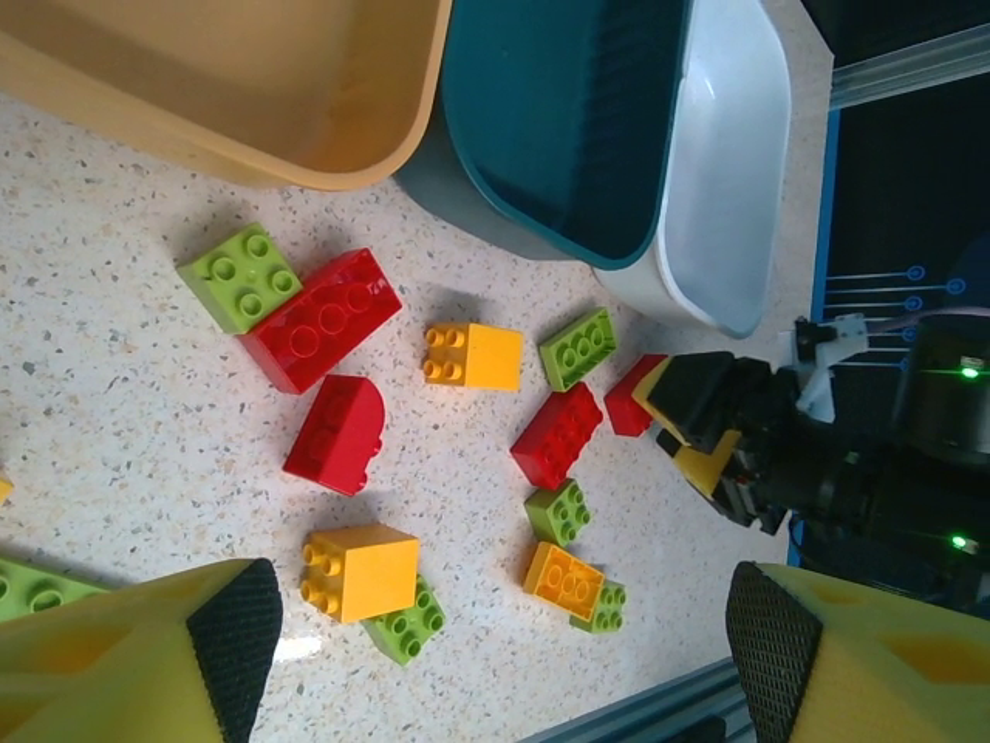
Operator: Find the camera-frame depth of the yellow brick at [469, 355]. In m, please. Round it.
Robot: 0.29
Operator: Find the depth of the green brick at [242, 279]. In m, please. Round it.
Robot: 0.23
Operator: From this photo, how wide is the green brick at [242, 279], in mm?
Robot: 34
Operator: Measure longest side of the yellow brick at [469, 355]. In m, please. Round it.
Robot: 0.05
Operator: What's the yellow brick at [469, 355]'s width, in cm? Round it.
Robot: 3
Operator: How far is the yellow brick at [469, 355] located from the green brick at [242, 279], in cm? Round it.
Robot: 11
